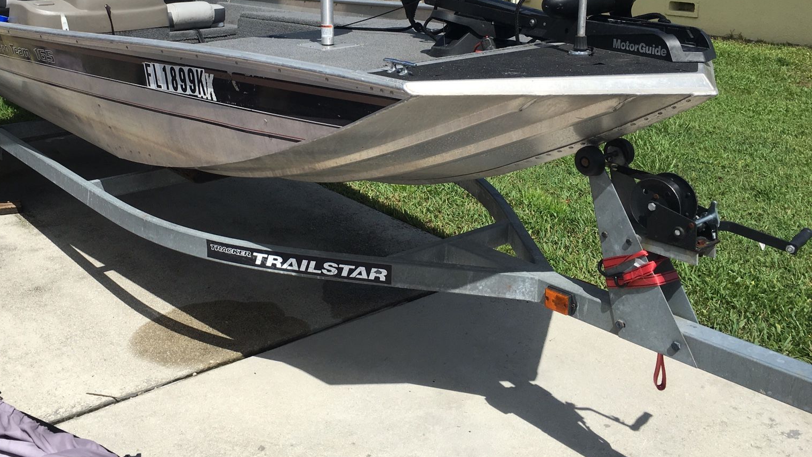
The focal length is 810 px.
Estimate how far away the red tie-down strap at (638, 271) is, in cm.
231.1
